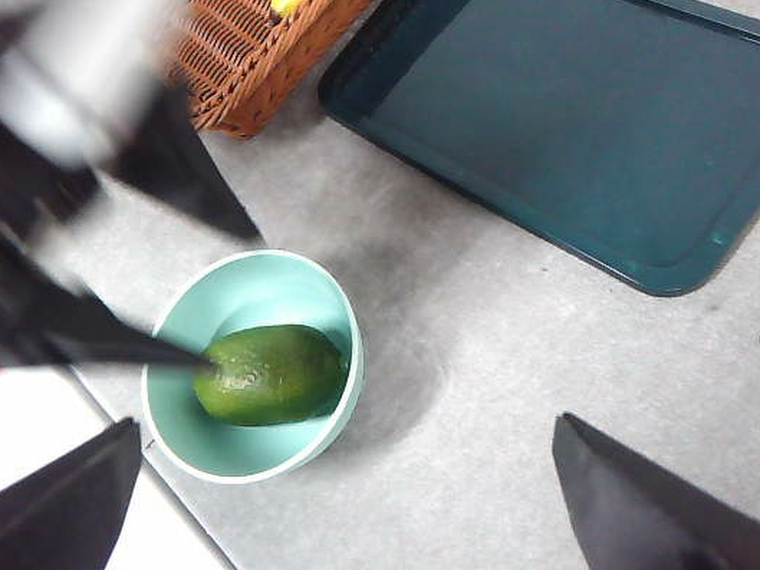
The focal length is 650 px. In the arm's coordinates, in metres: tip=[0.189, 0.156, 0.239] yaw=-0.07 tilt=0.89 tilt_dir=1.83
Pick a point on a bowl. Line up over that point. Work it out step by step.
Bowl: at (253, 292)
Where the gripper would land: (513, 537)
Gap right in the image ≈ -0.129 m
Gap up in the image ≈ 0.130 m
Image right, in the arm's axes = (cos(yaw), sin(yaw)) = (cos(-0.07), sin(-0.07)) = (0.998, -0.070)
Image up, in the arm's axes = (-sin(yaw), cos(yaw)) = (0.070, 0.998)
Move = gap right × image right + gap up × image up = -0.129 × (0.998, -0.070) + 0.130 × (0.070, 0.998) = (-0.120, 0.139) m
Goal = tip + move = (0.189, 0.156) + (-0.120, 0.139) = (0.069, 0.295) m
Distance to move = √((-0.120)² + 0.139²) = 0.184 m
Lined up before the move (within 0.02 m)? 0.184 ≥ 0.02, so no
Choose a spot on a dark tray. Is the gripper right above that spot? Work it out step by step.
Dark tray: at (568, 111)
Where the gripper would land: (513, 537)
Gap right in the image ≈ 0.055 m
Gap up in the image ≈ 0.226 m
Image right, in the arm's axes = (cos(yaw), sin(yaw)) = (cos(-0.07), sin(-0.07)) = (0.998, -0.070)
Image up, in the arm's axes = (-sin(yaw), cos(yaw)) = (0.070, 0.998)
Move = gap right × image right + gap up × image up = 0.055 × (0.998, -0.070) + 0.226 × (0.070, 0.998) = (0.071, 0.222) m
Goal = tip + move = (0.189, 0.156) + (0.071, 0.222) = (0.260, 0.378) m
Distance to move = √(0.071² + 0.222²) = 0.233 m
Lined up (within 0.02 m)? 0.233 ≥ 0.02, so no
